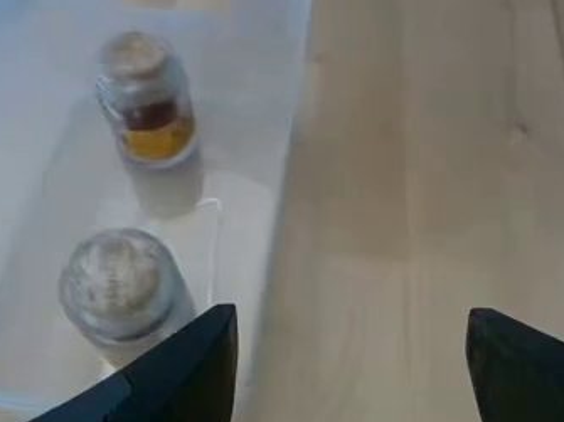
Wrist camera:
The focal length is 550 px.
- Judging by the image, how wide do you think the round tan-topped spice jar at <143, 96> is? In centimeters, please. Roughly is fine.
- 4 centimeters or so.
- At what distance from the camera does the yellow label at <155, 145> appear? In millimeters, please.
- It's 257 millimeters away.
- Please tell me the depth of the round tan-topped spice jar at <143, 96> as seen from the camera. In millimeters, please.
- That's 234 millimeters.
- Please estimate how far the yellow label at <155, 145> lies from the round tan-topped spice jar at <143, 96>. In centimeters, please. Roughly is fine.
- The distance is about 3 centimeters.
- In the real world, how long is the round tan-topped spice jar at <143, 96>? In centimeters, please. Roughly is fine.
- Somewhere around 6 centimeters.
